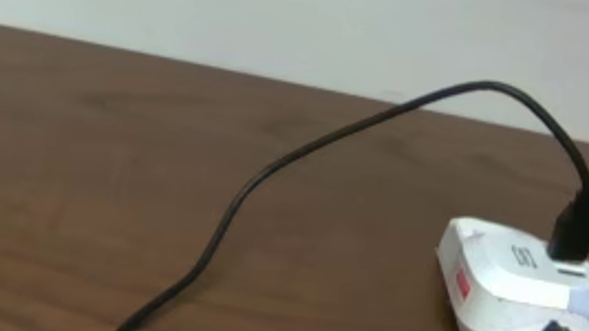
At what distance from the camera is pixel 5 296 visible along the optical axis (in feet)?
1.078

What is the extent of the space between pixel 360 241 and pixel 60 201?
17.9 centimetres

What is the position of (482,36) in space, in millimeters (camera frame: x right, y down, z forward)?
(147, -104, 611)

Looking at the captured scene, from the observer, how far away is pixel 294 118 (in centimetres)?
56.9

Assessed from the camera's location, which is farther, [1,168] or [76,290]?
[1,168]

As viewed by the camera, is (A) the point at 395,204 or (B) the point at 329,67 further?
(B) the point at 329,67

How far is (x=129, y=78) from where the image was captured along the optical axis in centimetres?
56.5

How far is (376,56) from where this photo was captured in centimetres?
61.8

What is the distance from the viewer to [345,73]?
24.64 inches

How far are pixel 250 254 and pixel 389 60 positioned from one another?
0.277 meters

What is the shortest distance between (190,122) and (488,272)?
0.253 metres

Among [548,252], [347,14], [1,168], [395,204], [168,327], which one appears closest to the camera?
[168,327]

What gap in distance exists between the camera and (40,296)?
1.098 ft

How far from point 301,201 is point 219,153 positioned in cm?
7.1

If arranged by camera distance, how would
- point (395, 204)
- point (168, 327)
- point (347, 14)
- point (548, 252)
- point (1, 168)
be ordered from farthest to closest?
1. point (347, 14)
2. point (395, 204)
3. point (1, 168)
4. point (548, 252)
5. point (168, 327)

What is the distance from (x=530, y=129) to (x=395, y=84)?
119mm

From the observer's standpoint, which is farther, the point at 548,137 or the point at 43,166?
the point at 548,137

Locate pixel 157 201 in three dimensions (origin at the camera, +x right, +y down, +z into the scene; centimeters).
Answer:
(-8.3, 2.2, 42.7)

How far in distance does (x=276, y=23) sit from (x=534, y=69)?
21.4 cm

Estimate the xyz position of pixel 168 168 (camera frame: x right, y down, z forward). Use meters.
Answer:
(-0.083, 0.002, 0.462)

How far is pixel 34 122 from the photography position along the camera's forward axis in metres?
0.474

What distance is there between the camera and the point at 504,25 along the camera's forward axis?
0.607 metres

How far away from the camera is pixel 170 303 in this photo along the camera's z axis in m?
0.353
